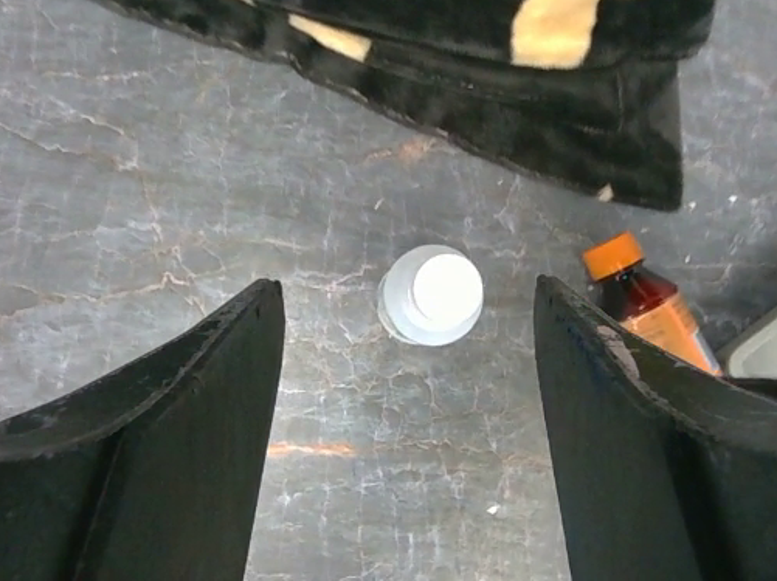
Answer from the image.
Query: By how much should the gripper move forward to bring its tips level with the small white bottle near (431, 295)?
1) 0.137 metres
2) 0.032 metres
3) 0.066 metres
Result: 3)
